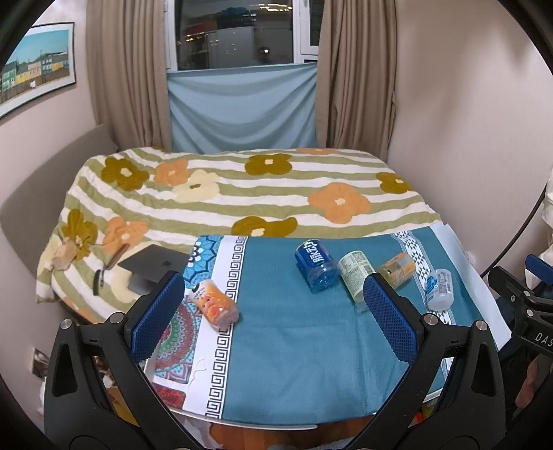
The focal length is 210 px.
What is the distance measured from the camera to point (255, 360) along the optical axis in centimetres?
29.1

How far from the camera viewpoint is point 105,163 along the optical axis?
91.0 cm

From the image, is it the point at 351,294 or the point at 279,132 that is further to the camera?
the point at 279,132

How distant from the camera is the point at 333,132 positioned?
147.9 centimetres

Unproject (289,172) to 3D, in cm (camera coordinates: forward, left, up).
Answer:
(111.0, -7.7, 20.9)

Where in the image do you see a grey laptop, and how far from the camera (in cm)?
(152,267), 57.3 cm

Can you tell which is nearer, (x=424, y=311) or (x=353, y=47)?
(x=424, y=311)

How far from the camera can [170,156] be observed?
128.1cm

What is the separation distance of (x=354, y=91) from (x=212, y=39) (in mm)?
1087

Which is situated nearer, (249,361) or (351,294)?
(249,361)

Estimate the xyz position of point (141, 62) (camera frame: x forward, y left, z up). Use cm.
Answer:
(92.5, 86.8, 97.3)

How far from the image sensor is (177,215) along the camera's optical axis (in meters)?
0.88

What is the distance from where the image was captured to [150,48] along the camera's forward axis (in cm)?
89.3

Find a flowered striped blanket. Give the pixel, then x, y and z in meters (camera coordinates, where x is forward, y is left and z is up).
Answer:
[242, 194], at (0.984, 0.152, 0.082)

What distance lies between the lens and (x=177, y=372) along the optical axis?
25.7 centimetres

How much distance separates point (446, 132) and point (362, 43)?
80.4 cm

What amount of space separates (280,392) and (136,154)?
58.48 inches

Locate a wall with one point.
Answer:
[467, 121]

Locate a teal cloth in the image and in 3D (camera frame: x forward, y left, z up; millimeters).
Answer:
[294, 346], at (310, -33, -229)

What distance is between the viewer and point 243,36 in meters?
1.12

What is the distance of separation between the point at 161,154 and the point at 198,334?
1.33 metres
